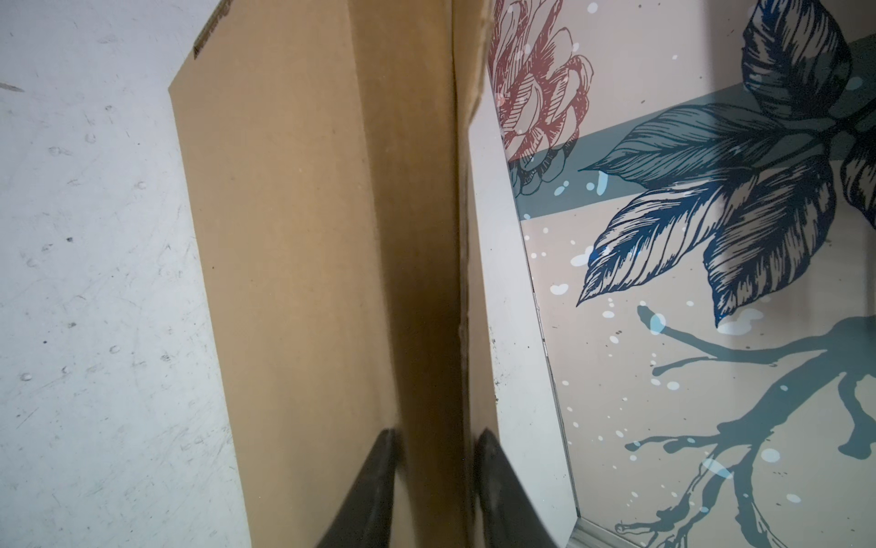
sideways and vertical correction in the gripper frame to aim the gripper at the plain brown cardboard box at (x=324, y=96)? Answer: left 33 mm, up 89 mm
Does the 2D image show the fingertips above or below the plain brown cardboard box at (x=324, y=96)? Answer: below
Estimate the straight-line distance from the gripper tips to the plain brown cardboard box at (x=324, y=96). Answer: 105 mm
